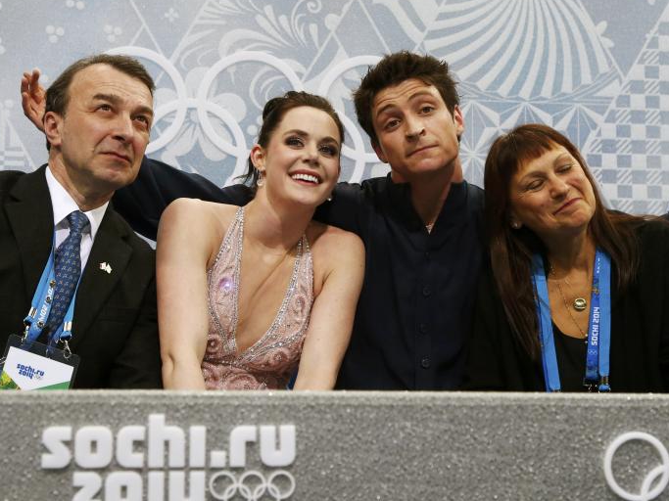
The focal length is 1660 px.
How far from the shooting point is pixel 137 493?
2.08 m

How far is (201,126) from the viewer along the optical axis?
6013mm

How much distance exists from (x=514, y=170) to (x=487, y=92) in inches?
65.9

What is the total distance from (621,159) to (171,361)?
2.70 metres

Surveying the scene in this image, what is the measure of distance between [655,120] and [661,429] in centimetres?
410

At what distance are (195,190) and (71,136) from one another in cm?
91

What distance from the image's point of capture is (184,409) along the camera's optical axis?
209 cm

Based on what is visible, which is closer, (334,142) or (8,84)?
(334,142)

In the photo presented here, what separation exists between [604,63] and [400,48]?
77 centimetres

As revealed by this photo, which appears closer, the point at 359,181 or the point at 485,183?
the point at 485,183

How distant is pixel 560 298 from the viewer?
440cm

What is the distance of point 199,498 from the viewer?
208cm

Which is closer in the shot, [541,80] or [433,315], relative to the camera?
[433,315]

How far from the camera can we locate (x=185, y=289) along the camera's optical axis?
404cm

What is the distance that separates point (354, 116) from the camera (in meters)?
6.07

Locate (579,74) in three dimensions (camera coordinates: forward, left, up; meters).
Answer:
(6.17, -0.91, 0.66)

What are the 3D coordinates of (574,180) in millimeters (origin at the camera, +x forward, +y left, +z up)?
(4377, -636, 186)

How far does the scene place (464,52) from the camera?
6.14 metres

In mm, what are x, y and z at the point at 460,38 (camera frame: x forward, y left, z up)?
(6148, -469, 788)

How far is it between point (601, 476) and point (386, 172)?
3995mm

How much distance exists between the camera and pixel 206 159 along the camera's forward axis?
19.8ft
